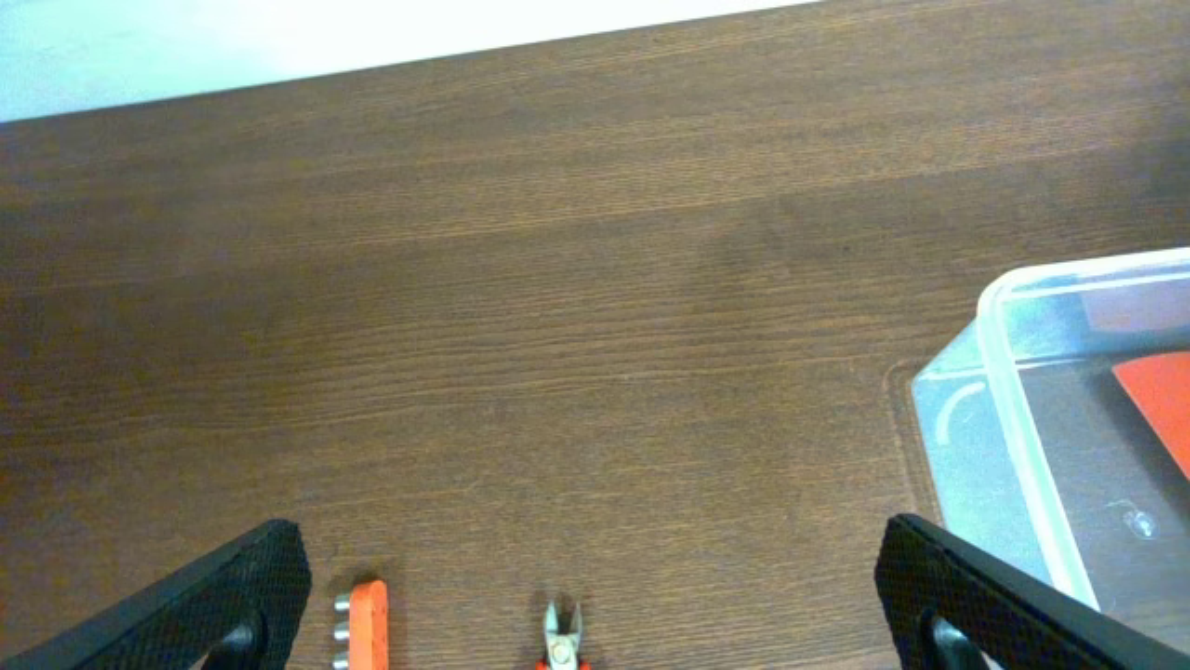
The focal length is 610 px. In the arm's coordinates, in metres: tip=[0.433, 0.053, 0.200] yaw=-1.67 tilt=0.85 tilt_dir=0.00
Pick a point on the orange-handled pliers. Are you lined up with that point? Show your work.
Orange-handled pliers: at (564, 643)
Going straight down, the gripper lands at: (640, 574)
Gap right in the picture ≈ -0.035 m
Gap up in the picture ≈ -0.030 m
Picture right, in the arm's axes = (cos(yaw), sin(yaw)) = (cos(-1.67), sin(-1.67)) = (-0.099, -0.995)
Picture up, in the arm's axes = (-sin(yaw), cos(yaw)) = (0.995, -0.099)
Move = gap right · picture right + gap up · picture up = -0.035 · (-0.099, -0.995) + (-0.030) · (0.995, -0.099) = (-0.026, 0.038) m
Goal = tip + move = (0.433, 0.053) + (-0.026, 0.038) = (0.407, 0.091) m
Distance to move = √((-0.026)² + 0.038²) = 0.046 m
Lined up (within 0.02 m)? 0.046 ≥ 0.02, so no
